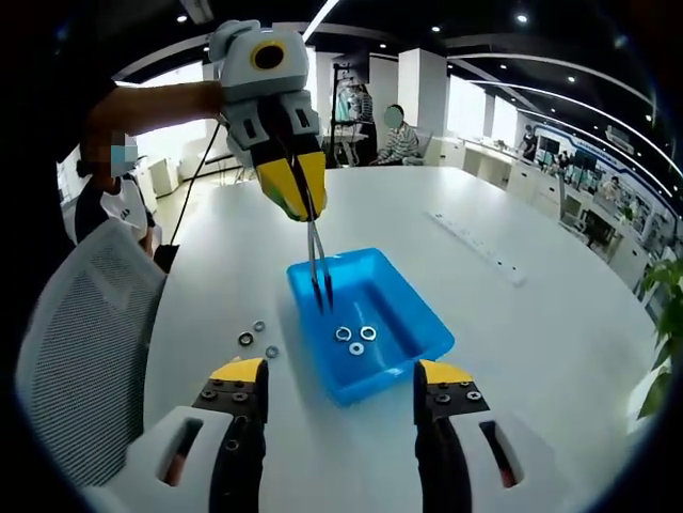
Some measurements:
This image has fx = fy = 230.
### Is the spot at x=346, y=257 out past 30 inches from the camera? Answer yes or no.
no

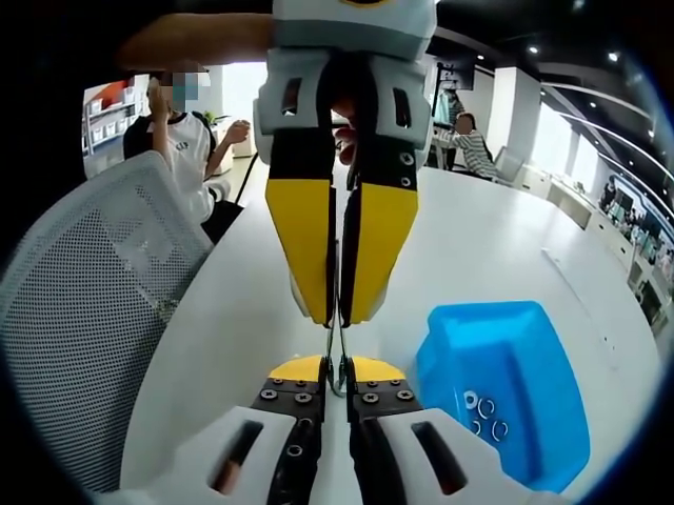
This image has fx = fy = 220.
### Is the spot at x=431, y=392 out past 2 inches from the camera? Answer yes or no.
yes

